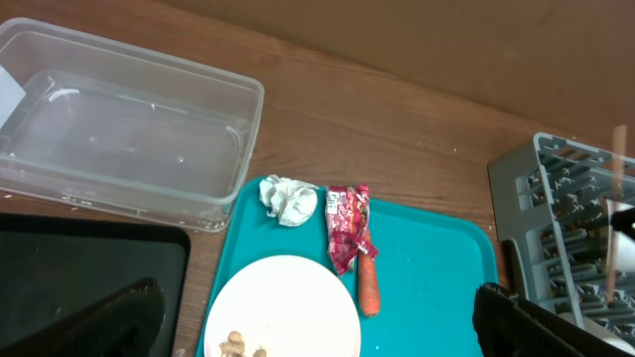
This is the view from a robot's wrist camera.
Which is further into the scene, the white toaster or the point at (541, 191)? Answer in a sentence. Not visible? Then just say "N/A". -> N/A
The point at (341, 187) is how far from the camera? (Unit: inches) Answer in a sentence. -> I'd say 19.1 inches.
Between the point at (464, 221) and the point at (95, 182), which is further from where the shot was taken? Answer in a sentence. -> That's the point at (464, 221).
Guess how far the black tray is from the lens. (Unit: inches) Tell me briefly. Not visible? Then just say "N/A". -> Somewhere near 15.2 inches.
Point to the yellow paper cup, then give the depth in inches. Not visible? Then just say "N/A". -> N/A
